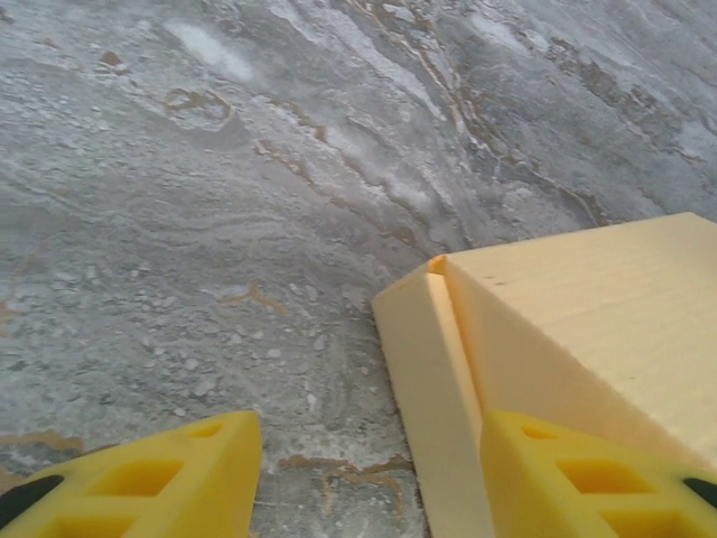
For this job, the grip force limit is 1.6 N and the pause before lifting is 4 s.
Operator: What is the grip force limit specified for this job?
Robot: 1.6 N
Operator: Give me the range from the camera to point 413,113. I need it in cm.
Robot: Roughly 19.4 cm.
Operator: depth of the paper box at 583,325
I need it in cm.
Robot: Roughly 10.5 cm.
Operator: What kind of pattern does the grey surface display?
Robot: Marble-like veins and speckles
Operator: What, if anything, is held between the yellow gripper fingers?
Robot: Nothing is held between them
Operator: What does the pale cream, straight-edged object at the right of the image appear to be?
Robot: A box
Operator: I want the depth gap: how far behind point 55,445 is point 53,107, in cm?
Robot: Roughly 2.2 cm.
